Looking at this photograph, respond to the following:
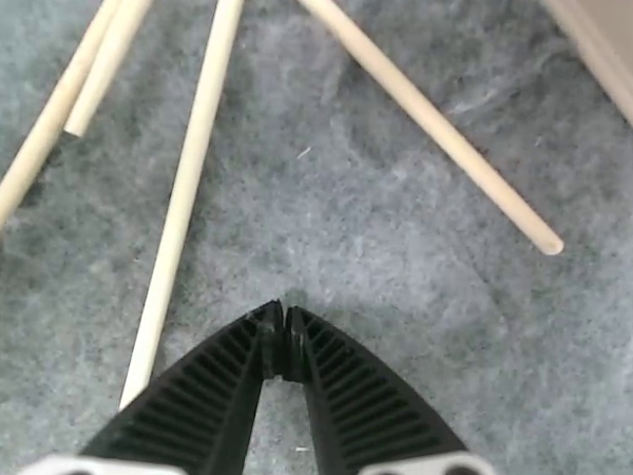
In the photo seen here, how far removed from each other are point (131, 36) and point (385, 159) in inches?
2.80

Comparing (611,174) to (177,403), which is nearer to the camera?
(177,403)

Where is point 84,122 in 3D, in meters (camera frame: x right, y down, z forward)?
(-0.055, -0.027, 0.113)

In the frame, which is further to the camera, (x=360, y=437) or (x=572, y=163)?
(x=572, y=163)

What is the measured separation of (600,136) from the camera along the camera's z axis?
131 millimetres

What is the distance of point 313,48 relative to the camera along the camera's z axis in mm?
123

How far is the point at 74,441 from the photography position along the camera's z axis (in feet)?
0.423

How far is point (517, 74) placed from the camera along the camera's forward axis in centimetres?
12.7

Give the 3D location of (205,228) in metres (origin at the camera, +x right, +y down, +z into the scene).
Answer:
(-0.029, -0.002, 0.126)

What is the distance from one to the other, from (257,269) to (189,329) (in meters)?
0.025

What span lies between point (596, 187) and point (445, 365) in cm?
6.5

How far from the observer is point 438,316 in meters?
0.132

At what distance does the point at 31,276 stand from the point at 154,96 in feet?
0.185

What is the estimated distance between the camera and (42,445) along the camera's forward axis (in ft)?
0.422

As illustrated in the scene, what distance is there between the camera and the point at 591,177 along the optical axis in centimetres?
13.2

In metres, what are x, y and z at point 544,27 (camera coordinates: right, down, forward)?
(0.060, -0.055, 0.126)

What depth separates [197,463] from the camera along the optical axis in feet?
0.252

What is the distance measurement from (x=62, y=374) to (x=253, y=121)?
84mm

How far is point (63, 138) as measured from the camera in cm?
12.2

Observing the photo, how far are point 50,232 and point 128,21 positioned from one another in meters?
0.057
